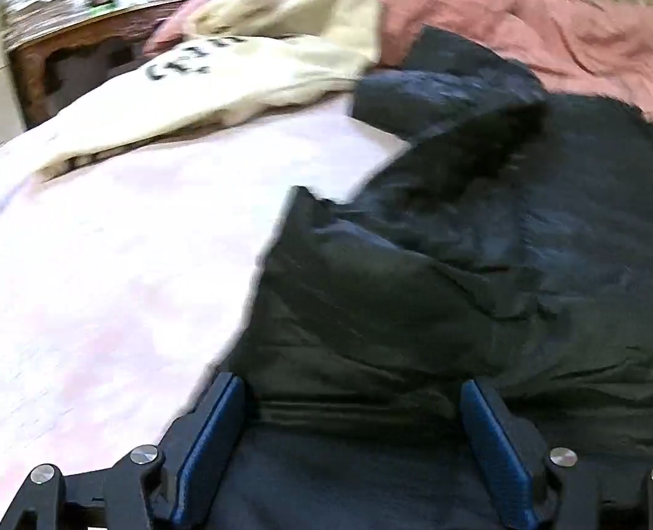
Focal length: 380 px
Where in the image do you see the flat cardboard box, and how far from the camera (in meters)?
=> no flat cardboard box in this image
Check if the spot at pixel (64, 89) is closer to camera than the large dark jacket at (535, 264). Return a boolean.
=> false
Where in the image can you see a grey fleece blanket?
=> no grey fleece blanket in this image
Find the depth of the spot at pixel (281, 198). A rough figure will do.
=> 0.25 m
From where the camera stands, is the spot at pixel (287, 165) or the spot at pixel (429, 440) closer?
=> the spot at pixel (429, 440)
